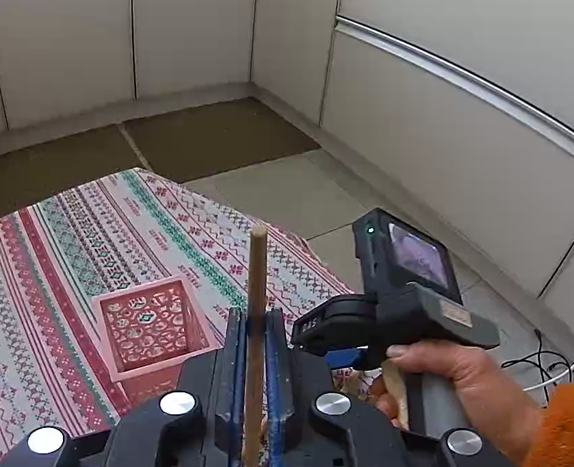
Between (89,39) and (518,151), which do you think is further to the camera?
(89,39)

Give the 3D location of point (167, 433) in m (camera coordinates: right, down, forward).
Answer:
(-0.021, 0.037, 0.069)

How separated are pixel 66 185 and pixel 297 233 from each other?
0.594 meters

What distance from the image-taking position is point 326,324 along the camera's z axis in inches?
10.12

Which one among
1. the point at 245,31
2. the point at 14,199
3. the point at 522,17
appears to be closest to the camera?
the point at 522,17

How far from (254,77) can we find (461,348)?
128.9cm

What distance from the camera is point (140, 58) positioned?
1106mm

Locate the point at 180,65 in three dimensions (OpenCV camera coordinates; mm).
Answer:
(-322, -518, 1200)

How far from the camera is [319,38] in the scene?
1.025 meters

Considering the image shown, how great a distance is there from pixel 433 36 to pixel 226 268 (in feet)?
2.057

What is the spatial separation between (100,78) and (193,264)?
2.883 ft

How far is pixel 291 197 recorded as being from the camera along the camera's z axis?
1.037 m

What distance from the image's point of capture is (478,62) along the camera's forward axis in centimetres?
68.4

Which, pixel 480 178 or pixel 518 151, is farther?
pixel 480 178

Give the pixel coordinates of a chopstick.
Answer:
(256, 353)

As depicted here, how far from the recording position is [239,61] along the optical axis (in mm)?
1309

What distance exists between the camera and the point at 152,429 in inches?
2.68

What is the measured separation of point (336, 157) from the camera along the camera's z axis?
119.2 cm
